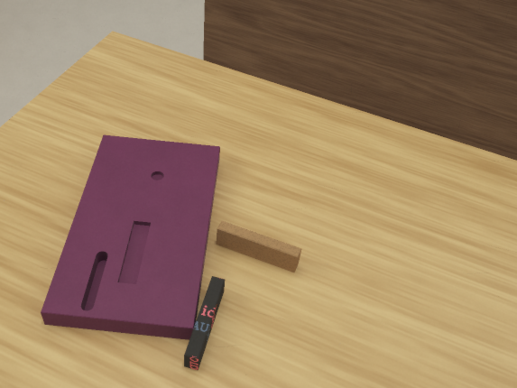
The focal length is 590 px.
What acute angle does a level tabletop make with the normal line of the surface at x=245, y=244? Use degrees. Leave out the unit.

0

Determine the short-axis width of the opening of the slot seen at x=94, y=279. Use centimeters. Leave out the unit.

0.9

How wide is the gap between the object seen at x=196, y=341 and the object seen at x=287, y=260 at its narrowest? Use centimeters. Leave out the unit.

4.2

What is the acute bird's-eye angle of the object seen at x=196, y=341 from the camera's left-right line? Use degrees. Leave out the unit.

77

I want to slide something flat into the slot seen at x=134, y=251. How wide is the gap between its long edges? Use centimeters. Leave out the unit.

1.4

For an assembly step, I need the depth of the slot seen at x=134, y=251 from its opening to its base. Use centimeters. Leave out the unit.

0.4

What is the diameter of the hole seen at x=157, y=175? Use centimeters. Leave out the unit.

1.2

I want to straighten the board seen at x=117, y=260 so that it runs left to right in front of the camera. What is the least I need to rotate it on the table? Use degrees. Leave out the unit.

87

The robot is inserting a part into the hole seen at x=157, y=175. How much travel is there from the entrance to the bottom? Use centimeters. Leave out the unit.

0.4

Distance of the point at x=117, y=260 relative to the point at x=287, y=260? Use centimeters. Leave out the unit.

13.6

